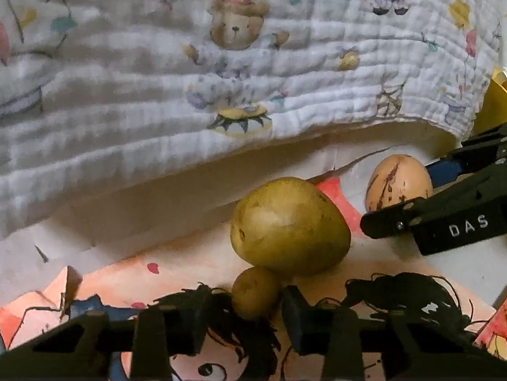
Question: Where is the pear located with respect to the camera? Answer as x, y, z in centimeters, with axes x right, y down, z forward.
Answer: [2.2, 0.7, 16.3]

